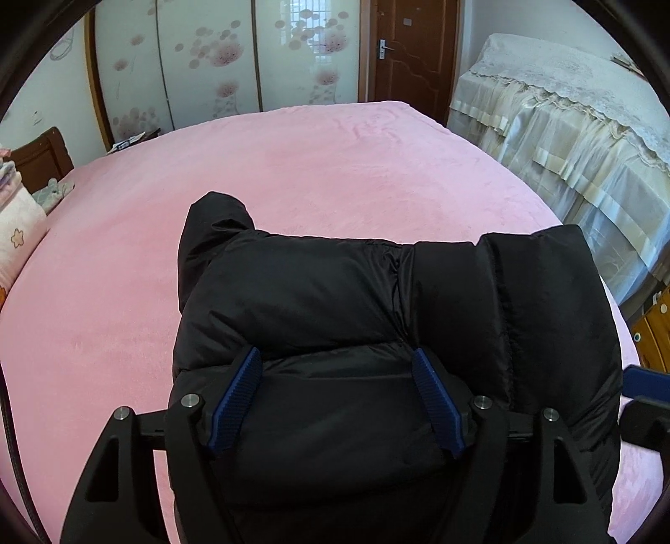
bed (x, y) ... (293,168)
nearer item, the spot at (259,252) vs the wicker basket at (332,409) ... wicker basket not visible
